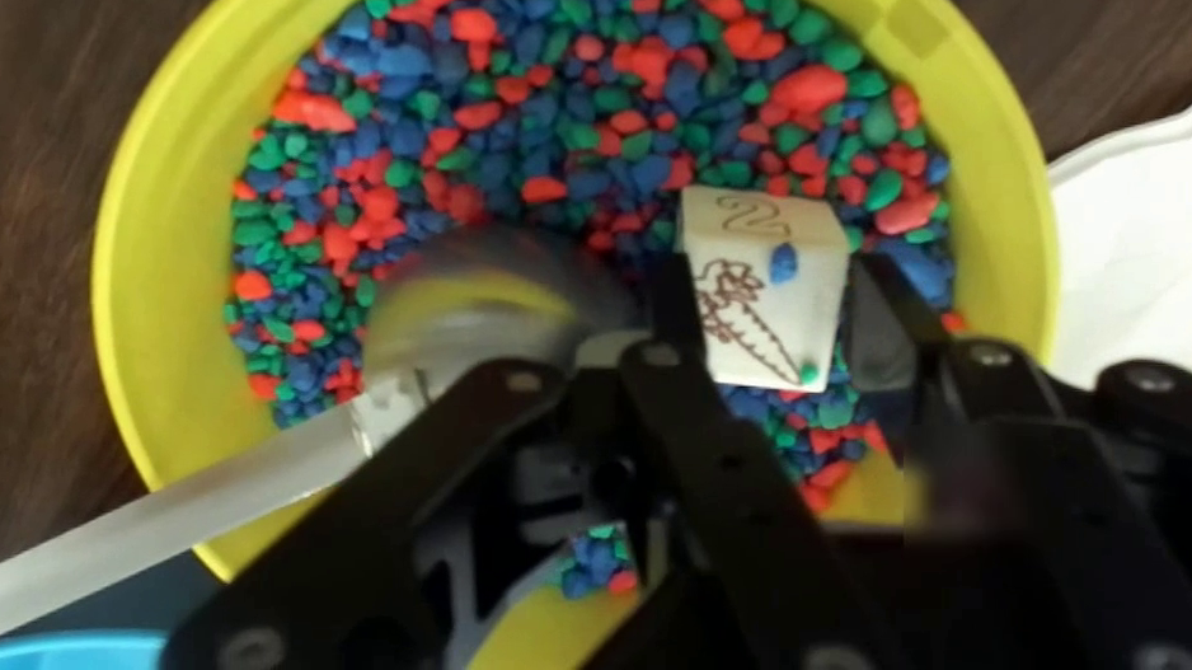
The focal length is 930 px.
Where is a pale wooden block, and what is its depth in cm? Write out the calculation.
Location: (758, 313)
Opposite edges: (748, 385), (769, 194)
Span in the image = sqrt((769 - 748)^2 + (385 - 194)^2) = 192 px
Actual span: about 3.7 cm
Depth = focal length * actual span / span in the image = 930 * 3.7 / 192 = 17.9 cm
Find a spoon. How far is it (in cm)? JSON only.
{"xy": [201, 505], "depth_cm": 16.9}
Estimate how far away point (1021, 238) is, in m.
0.172
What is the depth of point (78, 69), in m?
0.214
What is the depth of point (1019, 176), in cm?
16.5
